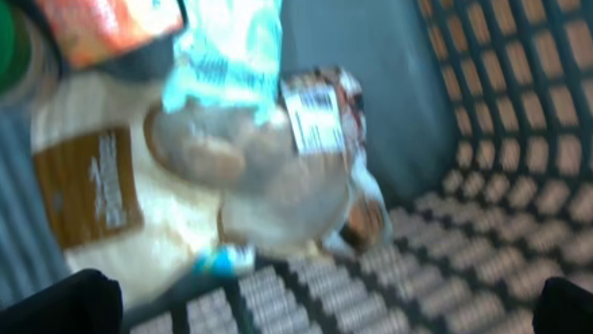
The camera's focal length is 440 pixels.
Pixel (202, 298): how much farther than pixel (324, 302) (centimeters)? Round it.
Pixel (202, 298) sits 6 centimeters further back.

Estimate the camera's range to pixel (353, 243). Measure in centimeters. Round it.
Its depth is about 31 centimeters.

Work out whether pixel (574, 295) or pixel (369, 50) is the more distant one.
Pixel (369, 50) is the farther one.

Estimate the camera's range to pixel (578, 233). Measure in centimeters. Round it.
22 centimeters or so.

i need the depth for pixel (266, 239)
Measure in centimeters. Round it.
Maybe 30 centimeters.

